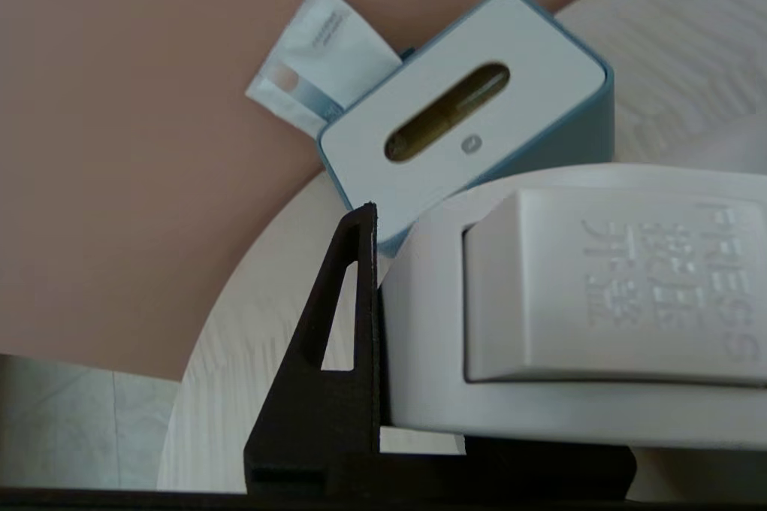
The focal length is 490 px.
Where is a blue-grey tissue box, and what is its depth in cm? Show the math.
Position in the image: (469, 120)
Opposite edges: (331, 175), (598, 57)
Span in pixels = sqrt((598 - 331)^2 + (175 - 57)^2) = 292 px
Real span ≈ 18.0 cm
Depth = focal length * real span / span in pixels = 490 * 18.0 / 292 = 30.2 cm
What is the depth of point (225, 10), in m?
0.329
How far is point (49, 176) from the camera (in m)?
0.383
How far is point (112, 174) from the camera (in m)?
0.402
